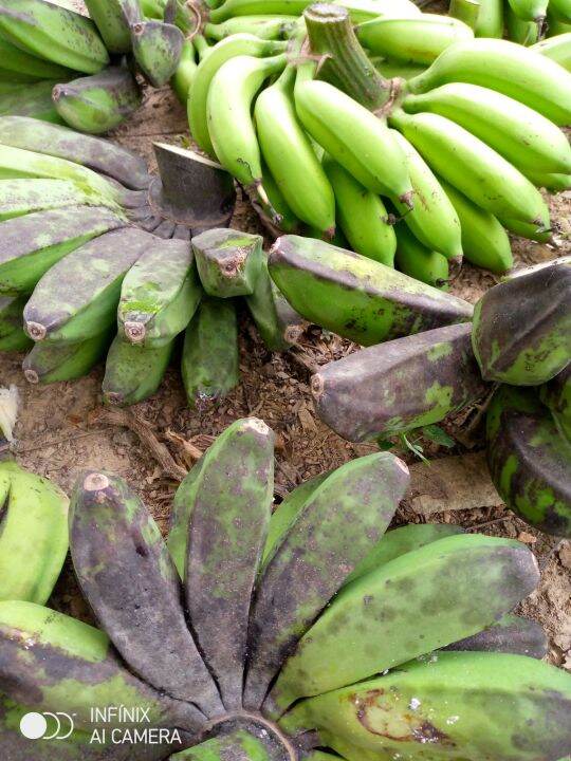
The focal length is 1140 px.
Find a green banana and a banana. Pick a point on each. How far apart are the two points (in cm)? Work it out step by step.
Green banana: pixel (406, 623), depth ≈ 51.3 cm
Banana: pixel (318, 558), depth ≈ 52.8 cm
Offset across the image ≈ 4.7 cm
Depth offset = 52.8 - 51.3 = 1.5 cm
Distance = sqrt(offset across the image^2 + depth offset^2) = sqrt(4.7^2 + 1.5^2) = 4.9 cm
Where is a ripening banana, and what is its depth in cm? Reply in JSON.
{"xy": [294, 156], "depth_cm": 69.9}
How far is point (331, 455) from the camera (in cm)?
70.2
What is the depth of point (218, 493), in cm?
53.0
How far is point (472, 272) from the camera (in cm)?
80.1
